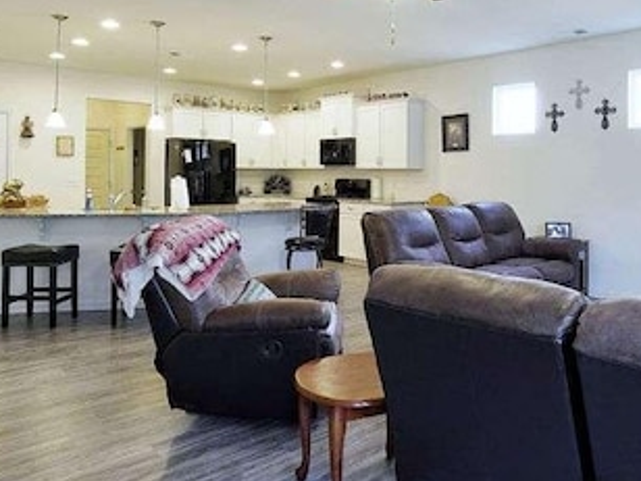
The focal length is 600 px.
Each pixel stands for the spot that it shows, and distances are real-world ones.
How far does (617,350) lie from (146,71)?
807cm

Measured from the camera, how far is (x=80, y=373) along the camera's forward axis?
4.11m

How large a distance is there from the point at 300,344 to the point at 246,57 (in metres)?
5.10

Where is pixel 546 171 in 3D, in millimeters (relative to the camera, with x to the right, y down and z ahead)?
(2480, -756, 6316)

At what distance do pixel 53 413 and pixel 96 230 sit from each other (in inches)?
103

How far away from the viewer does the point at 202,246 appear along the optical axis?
11.0ft

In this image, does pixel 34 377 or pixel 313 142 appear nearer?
pixel 34 377

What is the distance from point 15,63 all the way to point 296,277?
593 cm

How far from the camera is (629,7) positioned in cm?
452

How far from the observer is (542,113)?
627 centimetres

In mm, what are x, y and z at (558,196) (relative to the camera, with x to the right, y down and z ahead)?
(2571, -476, 6225)

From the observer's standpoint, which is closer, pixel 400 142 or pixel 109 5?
pixel 109 5

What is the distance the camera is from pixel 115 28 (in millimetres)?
5764

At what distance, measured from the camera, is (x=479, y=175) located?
7088 millimetres

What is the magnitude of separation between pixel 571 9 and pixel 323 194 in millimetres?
5202

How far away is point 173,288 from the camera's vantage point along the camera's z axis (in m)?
3.16

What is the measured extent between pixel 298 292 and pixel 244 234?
8.20 ft

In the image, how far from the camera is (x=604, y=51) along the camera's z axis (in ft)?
18.4

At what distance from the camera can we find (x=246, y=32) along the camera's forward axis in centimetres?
581

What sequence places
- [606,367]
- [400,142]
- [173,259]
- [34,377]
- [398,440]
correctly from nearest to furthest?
[606,367] < [398,440] < [173,259] < [34,377] < [400,142]

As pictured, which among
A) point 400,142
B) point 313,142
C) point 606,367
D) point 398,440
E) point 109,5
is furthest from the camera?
point 313,142

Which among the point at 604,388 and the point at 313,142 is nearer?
the point at 604,388

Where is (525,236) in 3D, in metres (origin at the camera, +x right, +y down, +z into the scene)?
(2.10, -0.05, 5.97)
